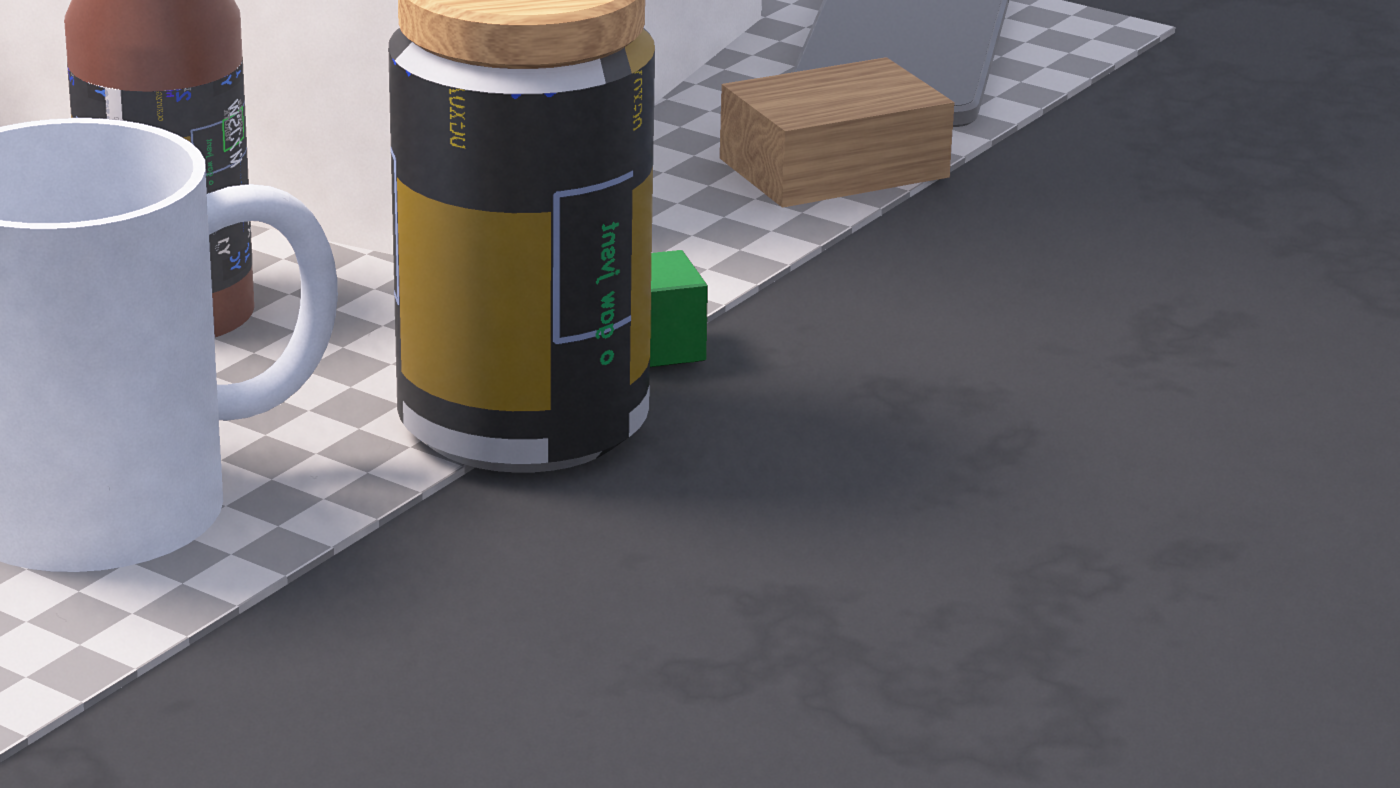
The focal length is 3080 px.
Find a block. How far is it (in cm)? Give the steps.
Pixel: (835, 131)
Edge pixels: (720, 150), (953, 113)
Size in the image = √((953 − 720)² + (150 − 113)²) = 236 px
Physical size ≈ 8.1 cm
Distance = focal length × physical size ÷ size in the image = 3080 × 8.1 ÷ 236 = 105.7 cm
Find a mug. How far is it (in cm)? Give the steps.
Pixel: (125, 340)
Edge pixels: (169, 132), (169, 553)
Size in the image = 553 − 132 = 421 px
Physical size ≈ 11.2 cm
Distance = focal length × physical size ÷ size in the image = 3080 × 11.2 ÷ 421 = 81.9 cm
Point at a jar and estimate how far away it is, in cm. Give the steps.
Pixel: (522, 227)
Edge pixels: (393, 236), (651, 236)
Size in the image = 651 − 393 = 258 px
Physical size ≈ 7.1 cm
Distance = focal length × physical size ÷ size in the image = 3080 × 7.1 ÷ 258 = 84.8 cm
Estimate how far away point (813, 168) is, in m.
1.034
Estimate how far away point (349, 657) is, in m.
0.781
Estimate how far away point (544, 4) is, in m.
0.810
